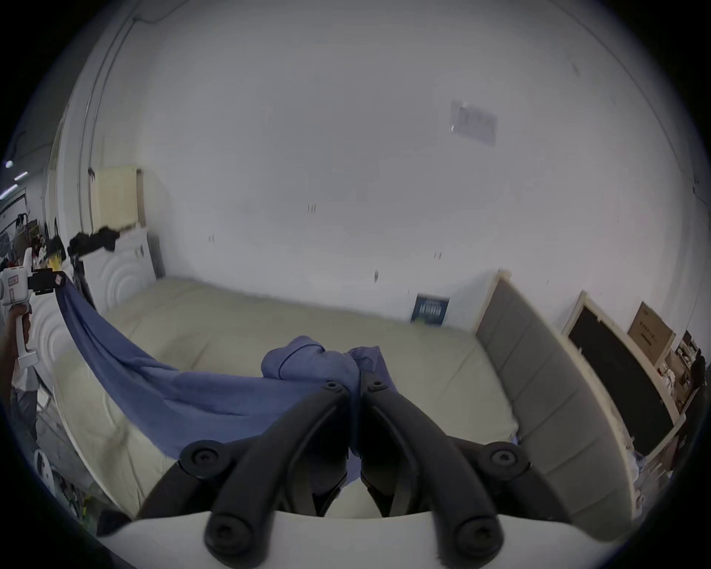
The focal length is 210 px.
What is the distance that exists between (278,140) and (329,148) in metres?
0.258

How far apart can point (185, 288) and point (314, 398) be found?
137.6cm

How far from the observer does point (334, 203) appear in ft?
2.945

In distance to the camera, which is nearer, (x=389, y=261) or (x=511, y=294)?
(x=511, y=294)

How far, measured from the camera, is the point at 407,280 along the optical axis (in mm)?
1013

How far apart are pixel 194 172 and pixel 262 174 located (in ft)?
1.673

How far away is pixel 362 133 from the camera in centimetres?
74.7

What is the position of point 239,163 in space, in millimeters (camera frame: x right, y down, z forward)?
(-592, -613, 846)

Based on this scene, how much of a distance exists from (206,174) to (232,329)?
871mm

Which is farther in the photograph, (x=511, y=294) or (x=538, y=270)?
(x=538, y=270)

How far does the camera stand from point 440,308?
1.046m

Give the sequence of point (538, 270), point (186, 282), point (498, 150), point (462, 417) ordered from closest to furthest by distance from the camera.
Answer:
point (462, 417) → point (498, 150) → point (538, 270) → point (186, 282)

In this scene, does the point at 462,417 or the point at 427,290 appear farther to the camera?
the point at 427,290

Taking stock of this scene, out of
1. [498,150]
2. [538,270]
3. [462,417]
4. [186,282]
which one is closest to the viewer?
[462,417]

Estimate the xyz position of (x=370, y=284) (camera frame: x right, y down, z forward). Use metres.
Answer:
(0.074, 0.000, 1.045)

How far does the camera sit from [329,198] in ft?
2.917

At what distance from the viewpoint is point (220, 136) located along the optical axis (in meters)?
0.779

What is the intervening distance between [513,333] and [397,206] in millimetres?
715

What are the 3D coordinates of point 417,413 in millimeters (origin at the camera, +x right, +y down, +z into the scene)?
(23, 49, 68)

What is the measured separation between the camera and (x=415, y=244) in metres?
0.933

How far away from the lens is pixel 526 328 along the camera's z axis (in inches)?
22.96

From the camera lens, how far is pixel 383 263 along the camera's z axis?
39.08 inches

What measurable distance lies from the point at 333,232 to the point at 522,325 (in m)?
0.894
